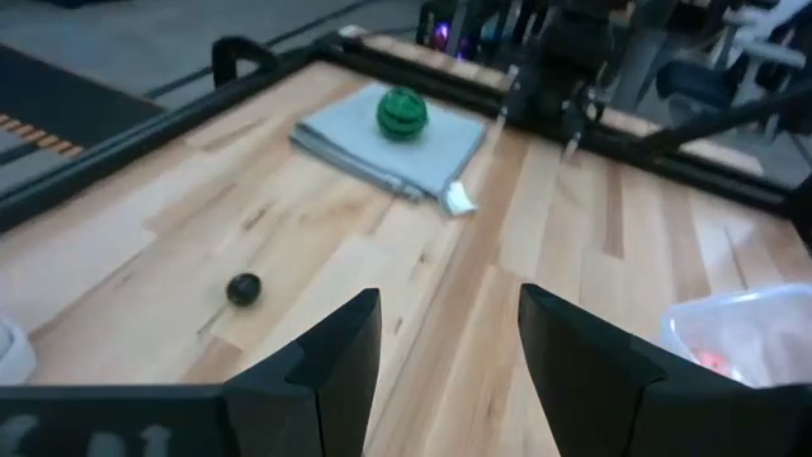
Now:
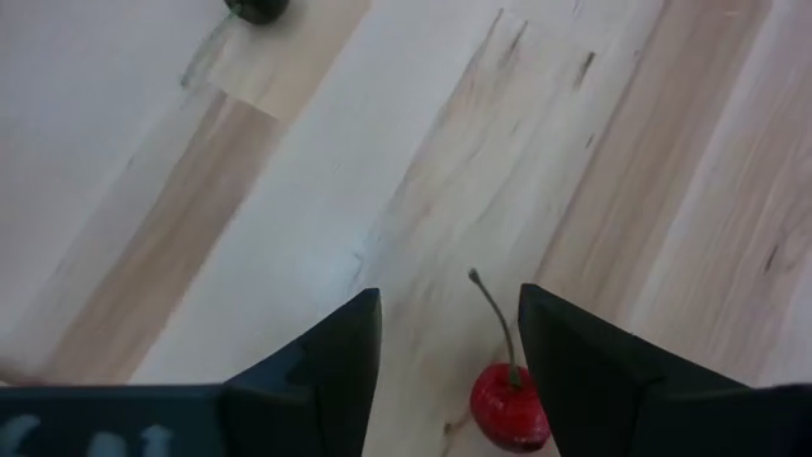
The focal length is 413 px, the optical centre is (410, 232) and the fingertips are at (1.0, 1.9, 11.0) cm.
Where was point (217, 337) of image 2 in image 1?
out of view
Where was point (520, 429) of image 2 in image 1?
out of view
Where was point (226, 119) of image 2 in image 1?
[217, 350]
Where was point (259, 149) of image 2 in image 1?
[232, 365]
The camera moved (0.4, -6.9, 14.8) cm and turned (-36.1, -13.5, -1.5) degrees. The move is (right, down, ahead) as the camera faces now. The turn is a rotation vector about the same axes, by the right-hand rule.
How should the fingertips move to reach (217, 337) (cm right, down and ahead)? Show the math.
Match in image 1: out of view, so can't triangulate
Depth by eye ≈ 13.2 cm
Right of the camera = (x - centre x) × depth / focal length = (217 - 410) × 13.2 / 413 = -6.2 cm
Down from the camera = (y - centre y) × depth / focal length = (337 - 232) × 13.2 / 413 = 3.4 cm
Offset = (right, down, depth) - fingertips = (-6.2, 3.4, 13.2) - (1.0, 1.9, 11.0) = (-7.2, 1.5, 2.2) cm
Between the fingers? no
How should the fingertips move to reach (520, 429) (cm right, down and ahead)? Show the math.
Match in image 1: out of view, so can't triangulate
Depth by eye ≈ 11.1 cm
Right of the camera = (x - centre x) × depth / focal length = (520 - 410) × 11.1 / 413 = 3.0 cm
Down from the camera = (y - centre y) × depth / focal length = (429 - 232) × 11.1 / 413 = 5.3 cm
Offset = (right, down, depth) - fingertips = (3.0, 5.3, 11.1) - (1.0, 1.9, 11.0) = (2.0, 3.4, 0.1) cm
Between the fingers? no
